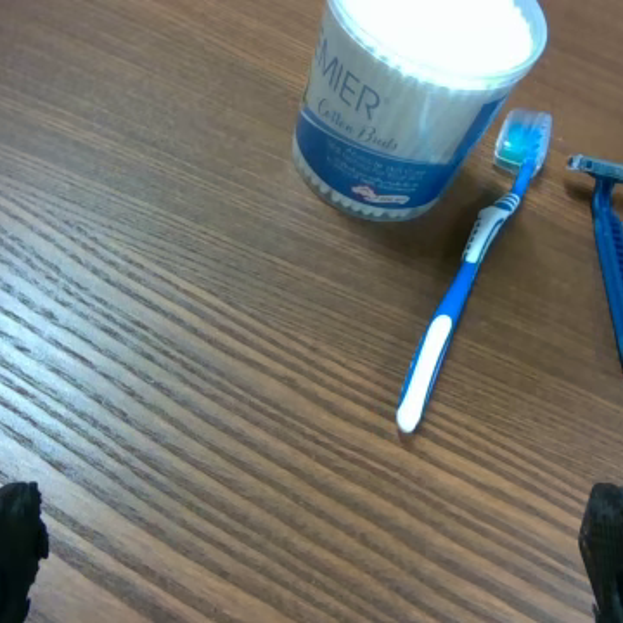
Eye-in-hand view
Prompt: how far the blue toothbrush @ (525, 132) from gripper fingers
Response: 24.8 cm

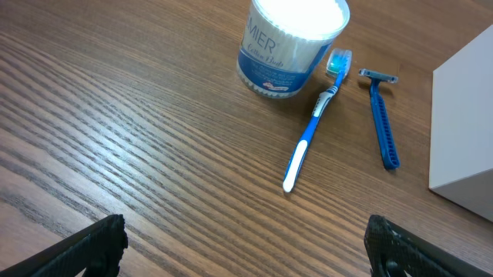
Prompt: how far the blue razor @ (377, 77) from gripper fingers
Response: 25.0 cm

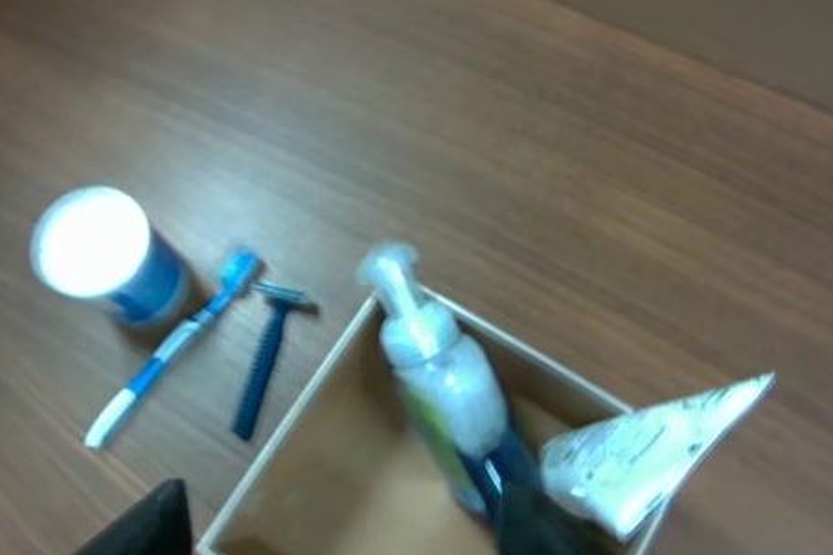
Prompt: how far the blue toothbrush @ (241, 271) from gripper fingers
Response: 37.8 cm

